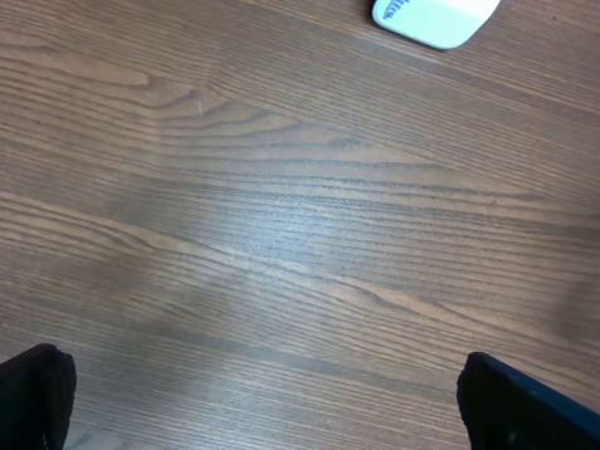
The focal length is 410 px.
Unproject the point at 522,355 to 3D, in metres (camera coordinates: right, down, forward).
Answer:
(0.199, 0.118, 0.384)

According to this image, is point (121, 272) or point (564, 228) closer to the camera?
point (121, 272)

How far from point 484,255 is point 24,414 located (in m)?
0.378

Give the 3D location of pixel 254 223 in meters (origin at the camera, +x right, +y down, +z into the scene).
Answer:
(-0.038, -0.002, 0.335)

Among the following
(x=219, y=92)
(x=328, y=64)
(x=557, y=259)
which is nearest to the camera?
(x=219, y=92)

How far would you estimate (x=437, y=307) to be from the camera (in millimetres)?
368

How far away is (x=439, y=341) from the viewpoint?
36.6cm

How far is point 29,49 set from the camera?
30.4 centimetres

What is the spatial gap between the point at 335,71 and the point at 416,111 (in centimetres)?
8.3

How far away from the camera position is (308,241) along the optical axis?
34.5 centimetres

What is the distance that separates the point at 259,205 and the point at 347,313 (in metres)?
0.117

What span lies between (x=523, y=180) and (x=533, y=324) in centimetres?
13.3

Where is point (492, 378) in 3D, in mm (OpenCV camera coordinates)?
(39, 32, 87)

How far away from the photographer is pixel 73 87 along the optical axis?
310 mm

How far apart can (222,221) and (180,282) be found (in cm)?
5.8

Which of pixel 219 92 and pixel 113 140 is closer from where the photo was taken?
pixel 113 140

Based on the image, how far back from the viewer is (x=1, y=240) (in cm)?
28.9

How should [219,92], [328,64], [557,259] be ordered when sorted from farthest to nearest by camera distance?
[557,259] → [328,64] → [219,92]

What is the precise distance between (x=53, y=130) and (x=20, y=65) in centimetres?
5.7

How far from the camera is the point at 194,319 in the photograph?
31.8 cm

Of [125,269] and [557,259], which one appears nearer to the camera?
[125,269]

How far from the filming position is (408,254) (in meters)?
0.365

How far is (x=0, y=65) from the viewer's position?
29.8 cm
